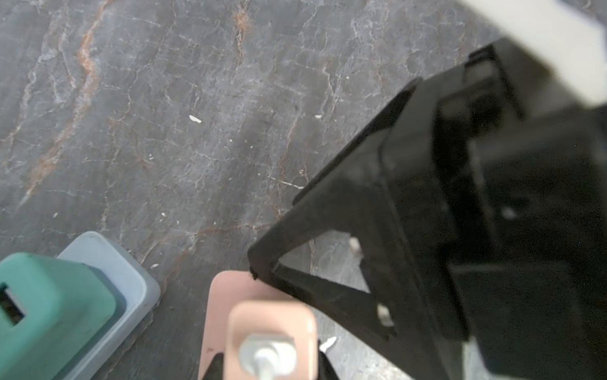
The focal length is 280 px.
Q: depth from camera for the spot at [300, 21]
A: From the lens, the spot at [300, 21] is about 8.7 in away.
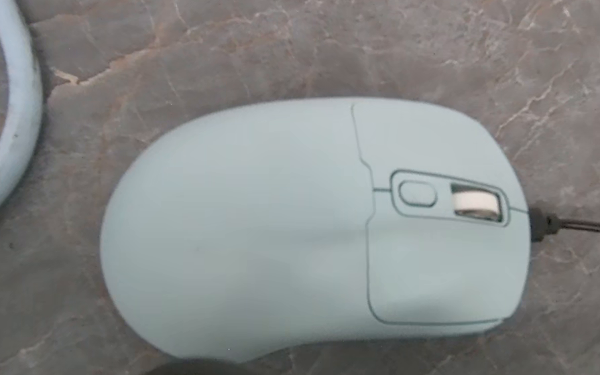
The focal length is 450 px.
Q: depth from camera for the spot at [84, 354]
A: From the lens, the spot at [84, 354] is about 4.7 in away.
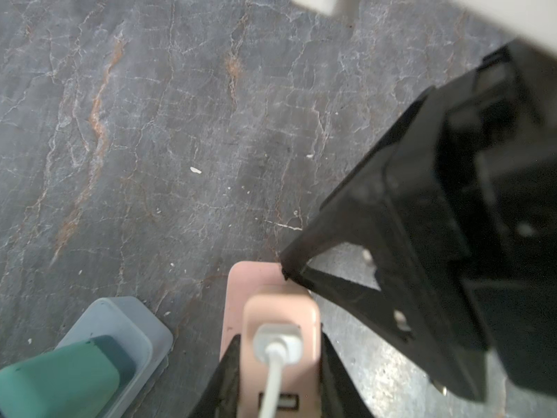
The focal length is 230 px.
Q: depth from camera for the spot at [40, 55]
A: From the lens, the spot at [40, 55] is about 7.8 in away.
